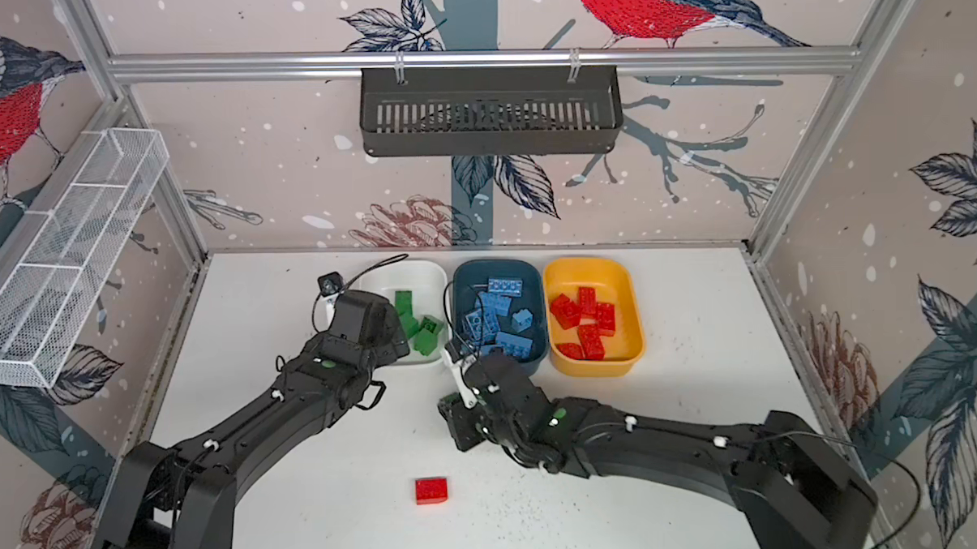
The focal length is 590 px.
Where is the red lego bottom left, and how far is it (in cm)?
(430, 491), 89.3 cm
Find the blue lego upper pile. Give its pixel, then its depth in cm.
(514, 288), 115.0 cm
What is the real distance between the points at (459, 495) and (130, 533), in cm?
52.5
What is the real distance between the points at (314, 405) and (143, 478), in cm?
17.8
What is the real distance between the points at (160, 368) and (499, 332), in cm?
64.3
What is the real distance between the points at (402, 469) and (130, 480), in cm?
50.3
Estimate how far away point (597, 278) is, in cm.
113.5
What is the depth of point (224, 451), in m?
0.498
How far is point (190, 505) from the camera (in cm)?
44.7
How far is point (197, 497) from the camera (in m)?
0.445
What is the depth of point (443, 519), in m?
0.876
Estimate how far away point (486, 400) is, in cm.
68.8
